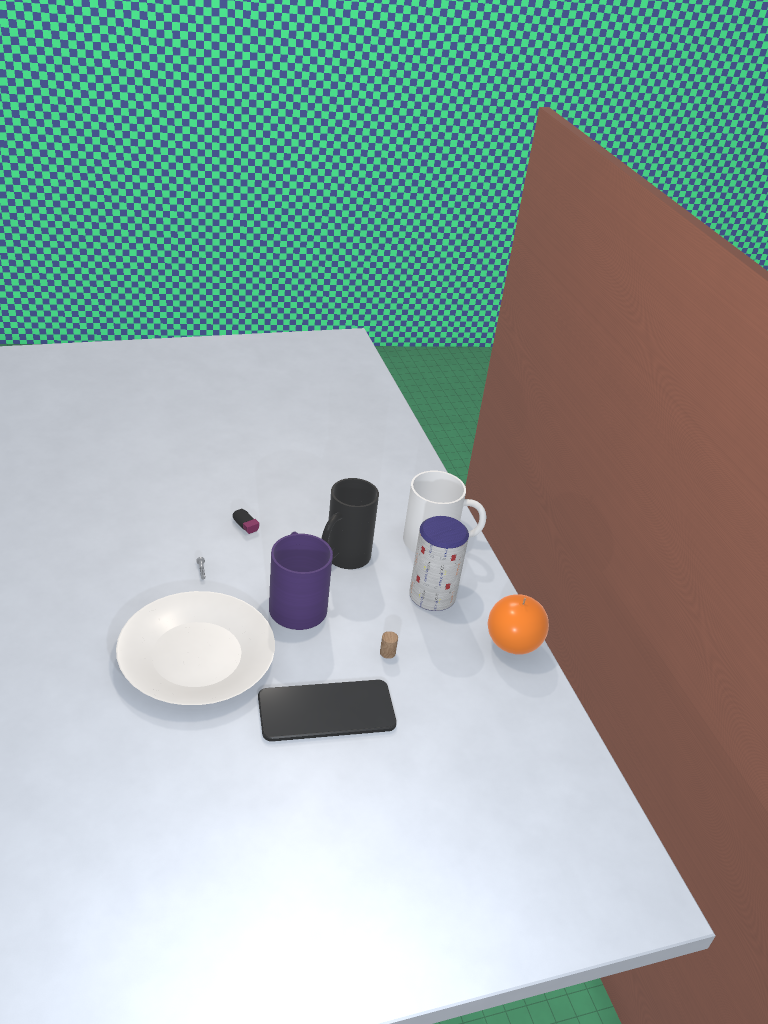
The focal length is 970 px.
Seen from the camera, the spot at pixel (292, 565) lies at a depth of 1.32 metres.
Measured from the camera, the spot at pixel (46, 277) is 3.45 metres away.
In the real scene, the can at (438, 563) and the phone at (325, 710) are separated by 0.25 metres, point to point.
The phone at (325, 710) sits 1.18 metres from the camera.
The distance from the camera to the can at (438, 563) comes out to 1.28 metres.
